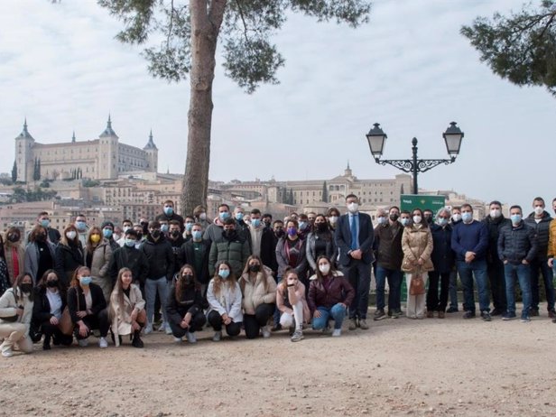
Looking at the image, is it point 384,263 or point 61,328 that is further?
point 384,263

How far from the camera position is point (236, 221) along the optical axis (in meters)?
8.89

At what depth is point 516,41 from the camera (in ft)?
42.5

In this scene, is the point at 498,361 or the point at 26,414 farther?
the point at 498,361

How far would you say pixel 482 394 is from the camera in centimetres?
490

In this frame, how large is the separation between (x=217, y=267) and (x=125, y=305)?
1248mm

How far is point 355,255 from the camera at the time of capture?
333 inches

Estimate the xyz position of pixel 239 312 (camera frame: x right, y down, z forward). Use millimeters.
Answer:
(-470, 1279, 7710)

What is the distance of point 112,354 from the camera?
6858mm

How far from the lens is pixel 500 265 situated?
355 inches

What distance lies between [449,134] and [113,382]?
7.88 metres

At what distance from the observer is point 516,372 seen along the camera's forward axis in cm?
553

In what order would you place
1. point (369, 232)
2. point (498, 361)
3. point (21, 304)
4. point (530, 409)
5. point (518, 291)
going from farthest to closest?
1. point (518, 291)
2. point (369, 232)
3. point (21, 304)
4. point (498, 361)
5. point (530, 409)

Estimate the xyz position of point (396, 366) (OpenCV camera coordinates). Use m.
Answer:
(1.11, 1.48, 5.86)

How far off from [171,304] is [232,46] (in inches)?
319

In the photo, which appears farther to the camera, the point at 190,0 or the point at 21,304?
the point at 190,0

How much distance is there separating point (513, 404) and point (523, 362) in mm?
1371

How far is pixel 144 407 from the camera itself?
4764mm

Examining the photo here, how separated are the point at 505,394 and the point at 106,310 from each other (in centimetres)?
455

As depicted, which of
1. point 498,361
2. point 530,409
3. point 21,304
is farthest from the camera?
point 21,304

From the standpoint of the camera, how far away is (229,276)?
7777 mm

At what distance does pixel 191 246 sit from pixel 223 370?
2.87 m

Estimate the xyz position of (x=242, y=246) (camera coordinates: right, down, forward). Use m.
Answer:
(-0.48, 0.52, 8.46)
